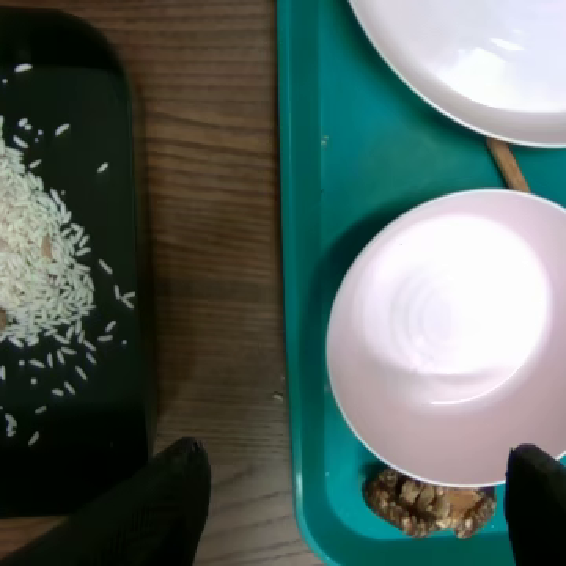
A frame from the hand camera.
1. Which vertical rule-of-thirds line is the white bowl at (478, 330) nearer to: right or left?
Right.
2. Between the white bowl at (478, 330) and the image centre, which has the larger pixel x-coordinate, the object or the centre?
The object.
